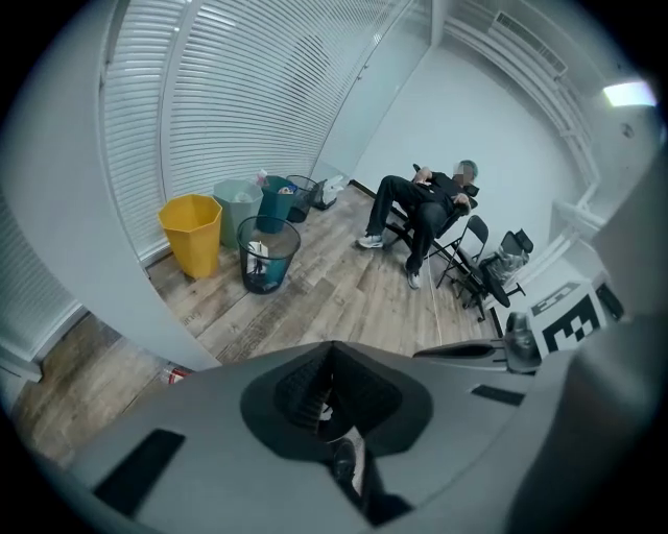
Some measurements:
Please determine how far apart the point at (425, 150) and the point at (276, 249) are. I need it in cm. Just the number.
228.8
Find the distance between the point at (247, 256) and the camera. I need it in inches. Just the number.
20.4
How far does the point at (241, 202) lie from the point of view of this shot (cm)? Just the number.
54.5
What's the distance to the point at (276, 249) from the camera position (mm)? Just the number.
690
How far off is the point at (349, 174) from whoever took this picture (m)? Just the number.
2.014
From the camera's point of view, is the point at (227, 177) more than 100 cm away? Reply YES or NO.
NO
